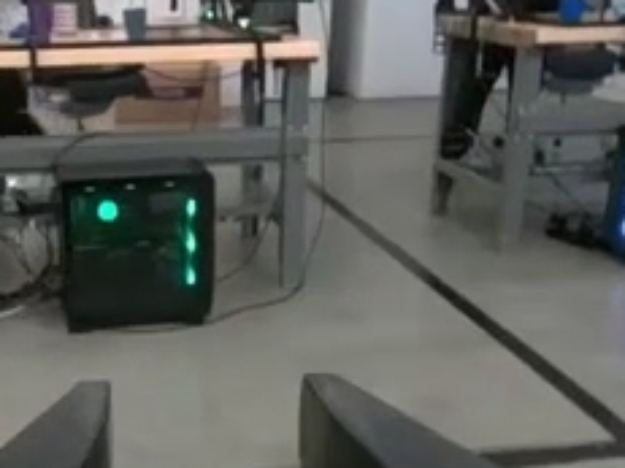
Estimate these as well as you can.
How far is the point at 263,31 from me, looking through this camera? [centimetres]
302 cm.

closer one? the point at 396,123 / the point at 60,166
The point at 60,166.

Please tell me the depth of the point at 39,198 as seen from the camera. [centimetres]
275 cm.

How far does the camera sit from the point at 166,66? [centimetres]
272 cm.

